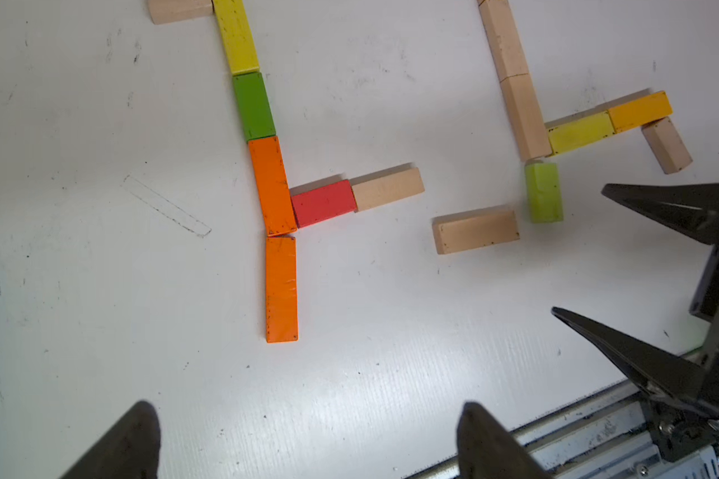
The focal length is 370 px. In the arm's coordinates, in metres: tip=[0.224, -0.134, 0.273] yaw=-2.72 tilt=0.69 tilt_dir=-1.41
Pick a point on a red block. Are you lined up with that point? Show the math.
Red block: pixel (322, 202)
Spot straight below the gripper: (250, 326)
Error right in the picture ≈ 0.064 m
Error up in the picture ≈ 0.107 m
Picture right, in the arm's axes = (cos(yaw), sin(yaw)) = (cos(-2.72), sin(-2.72)) = (-0.912, -0.409)
Picture up, in the arm's axes = (-sin(yaw), cos(yaw)) = (0.409, -0.912)
Move = error right × picture right + error up × picture up = 0.064 × (-0.912, -0.409) + 0.107 × (0.409, -0.912) = (-0.015, -0.124) m
Goal = tip + move = (0.224, -0.134) + (-0.015, -0.124) = (0.209, -0.258) m
Length of the move = √((-0.015)² + (-0.124)²) = 0.125 m
Lined up (within 0.02 m)? 0.125 ≥ 0.02, so no
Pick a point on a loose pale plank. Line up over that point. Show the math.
Loose pale plank: pixel (476, 228)
Spot straight below the gripper: (250, 326)
Error right in the picture ≈ 0.224 m
Error up in the picture ≈ 0.088 m
Picture right, in the arm's axes = (cos(yaw), sin(yaw)) = (cos(-2.72), sin(-2.72)) = (-0.912, -0.409)
Picture up, in the arm's axes = (-sin(yaw), cos(yaw)) = (0.409, -0.912)
Move = error right × picture right + error up × picture up = 0.224 × (-0.912, -0.409) + 0.088 × (0.409, -0.912) = (-0.168, -0.172) m
Goal = tip + move = (0.224, -0.134) + (-0.168, -0.172) = (0.056, -0.306) m
Length of the move = √((-0.168)² + (-0.172)²) = 0.240 m
Lined up before the move (within 0.02 m)? 0.240 ≥ 0.02, so no
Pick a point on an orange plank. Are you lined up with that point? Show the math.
Orange plank: pixel (271, 186)
Spot straight below the gripper: (250, 326)
Error right in the picture ≈ 0.016 m
Error up in the picture ≈ 0.121 m
Picture right, in the arm's axes = (cos(yaw), sin(yaw)) = (cos(-2.72), sin(-2.72)) = (-0.912, -0.409)
Picture up, in the arm's axes = (-sin(yaw), cos(yaw)) = (0.409, -0.912)
Move = error right × picture right + error up × picture up = 0.016 × (-0.912, -0.409) + 0.121 × (0.409, -0.912) = (0.035, -0.117) m
Goal = tip + move = (0.224, -0.134) + (0.035, -0.117) = (0.259, -0.251) m
Length of the move = √(0.035² + (-0.117)²) = 0.122 m
Lined up (within 0.02 m)? 0.122 ≥ 0.02, so no
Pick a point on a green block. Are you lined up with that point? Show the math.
Green block: pixel (254, 104)
Spot straight below the gripper: (250, 326)
Error right in the picture ≈ -0.002 m
Error up in the picture ≈ 0.195 m
Picture right, in the arm's axes = (cos(yaw), sin(yaw)) = (cos(-2.72), sin(-2.72)) = (-0.912, -0.409)
Picture up, in the arm's axes = (-sin(yaw), cos(yaw)) = (0.409, -0.912)
Move = error right × picture right + error up × picture up = -0.002 × (-0.912, -0.409) + 0.195 × (0.409, -0.912) = (0.082, -0.177) m
Goal = tip + move = (0.224, -0.134) + (0.082, -0.177) = (0.306, -0.311) m
Length of the move = √(0.082² + (-0.177)²) = 0.195 m
Lined up (within 0.02 m)? 0.195 ≥ 0.02, so no
